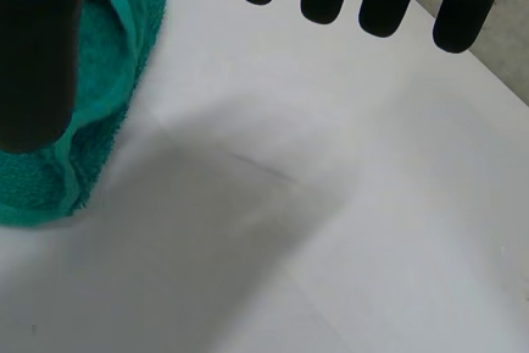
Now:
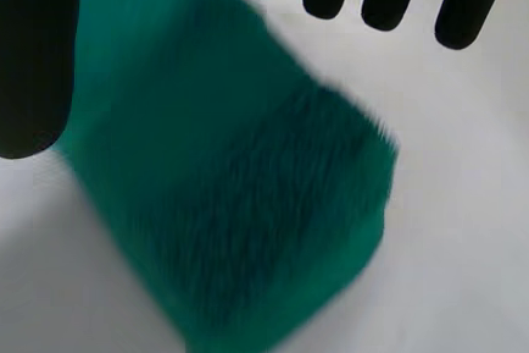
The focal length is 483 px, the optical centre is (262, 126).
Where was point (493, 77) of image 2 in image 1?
[473, 237]
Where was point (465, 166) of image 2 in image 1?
[456, 344]
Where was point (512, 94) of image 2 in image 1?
[493, 256]
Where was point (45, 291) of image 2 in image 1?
out of view
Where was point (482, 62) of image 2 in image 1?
[462, 221]
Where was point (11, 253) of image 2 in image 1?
out of view
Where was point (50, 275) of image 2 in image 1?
out of view
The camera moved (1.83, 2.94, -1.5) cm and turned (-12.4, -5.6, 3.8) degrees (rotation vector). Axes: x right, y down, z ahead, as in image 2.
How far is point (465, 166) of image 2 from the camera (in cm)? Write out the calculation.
Same point in image 1: (456, 344)
Lens distortion: small
With the camera's turn undone = (456, 344) rotated by (12.4, 5.6, -3.8) degrees = (508, 220)
Shift in y = 220 − 166 = 54 px
Pixels from centre = 220 − 126 = 94 px
Depth = (focal length × move down − pixels from centre × move ahead) / shift = (483 × 2.94 − 94 × (-1.5)) / 54 = (1420.02 − (-141)) / 54 = 1561.02 / 54 = 28.9 cm
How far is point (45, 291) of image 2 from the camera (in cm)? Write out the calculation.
Same point in image 1: out of view, so can't triangulate
Estimated depth ≈ 17.6 cm
